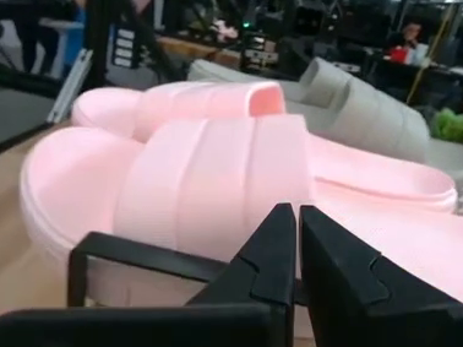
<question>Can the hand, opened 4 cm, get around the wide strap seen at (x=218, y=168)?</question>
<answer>no</answer>
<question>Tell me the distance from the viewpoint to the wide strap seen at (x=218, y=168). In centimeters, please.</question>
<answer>Its depth is about 14.8 cm.</answer>
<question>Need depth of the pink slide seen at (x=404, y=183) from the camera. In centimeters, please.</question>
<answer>Depth: 24.7 cm.</answer>
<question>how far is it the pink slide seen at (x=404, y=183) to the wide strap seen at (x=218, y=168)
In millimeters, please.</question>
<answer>143 mm or so.</answer>
